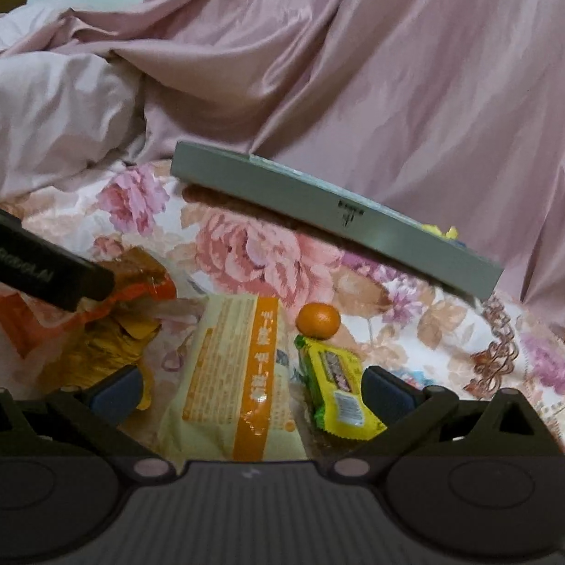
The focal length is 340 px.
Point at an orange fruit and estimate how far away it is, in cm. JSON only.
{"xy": [319, 320], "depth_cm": 28.0}
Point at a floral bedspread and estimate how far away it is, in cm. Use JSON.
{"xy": [406, 327], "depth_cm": 29.5}
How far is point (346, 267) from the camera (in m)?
0.310
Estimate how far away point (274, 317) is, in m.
0.201
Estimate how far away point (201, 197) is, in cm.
35.3
